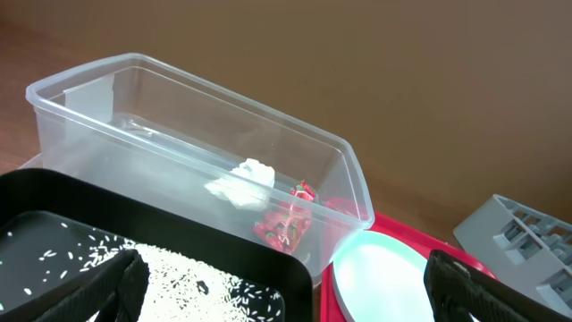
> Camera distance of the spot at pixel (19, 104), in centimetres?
36.2
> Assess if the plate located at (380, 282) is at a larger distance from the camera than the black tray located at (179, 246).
yes
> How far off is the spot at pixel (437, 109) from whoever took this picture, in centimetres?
58.1
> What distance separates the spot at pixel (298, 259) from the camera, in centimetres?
27.4
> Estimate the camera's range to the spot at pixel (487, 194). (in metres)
0.671
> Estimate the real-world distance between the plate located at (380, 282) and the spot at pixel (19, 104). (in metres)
0.503
